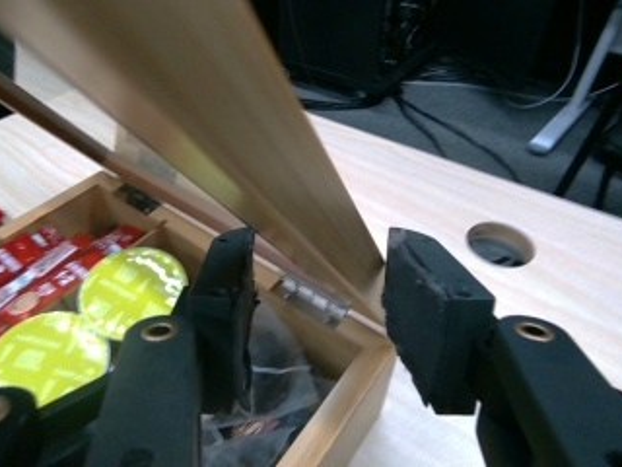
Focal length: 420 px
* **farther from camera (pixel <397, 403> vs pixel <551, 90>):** pixel <551, 90>
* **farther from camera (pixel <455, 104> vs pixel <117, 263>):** pixel <455, 104>
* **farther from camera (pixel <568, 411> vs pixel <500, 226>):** pixel <500, 226>
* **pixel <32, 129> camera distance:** 46.9cm
